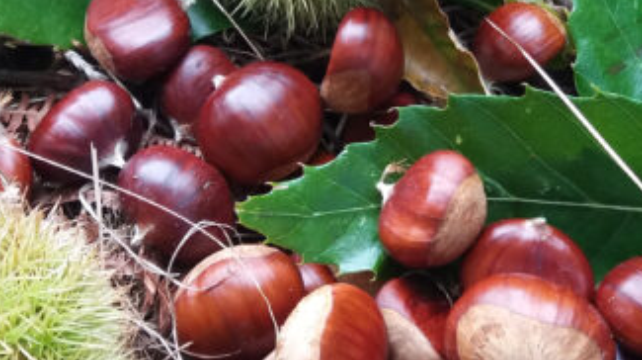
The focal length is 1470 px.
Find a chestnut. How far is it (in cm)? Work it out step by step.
Location: (530, 337)
Endpoints: (449, 317), (615, 359)
Apparent size = √((615 - 449)² + (359 - 317)²) = 171 px
Actual size ≈ 2.9 cm
Depth = focal length × actual size / apparent size = 1470 × 2.9 / 171 = 24.9 cm
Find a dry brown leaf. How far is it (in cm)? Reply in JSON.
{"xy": [429, 42], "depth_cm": 31.3}
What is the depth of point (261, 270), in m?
0.274
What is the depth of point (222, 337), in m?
0.273
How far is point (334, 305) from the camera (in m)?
0.255
